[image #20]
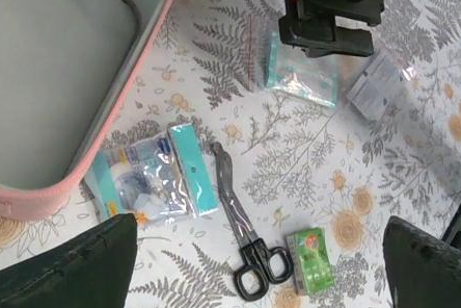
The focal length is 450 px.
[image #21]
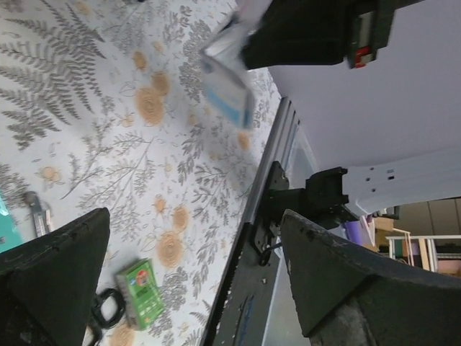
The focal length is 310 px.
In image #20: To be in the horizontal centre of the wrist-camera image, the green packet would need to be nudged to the left.
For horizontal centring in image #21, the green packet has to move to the right.
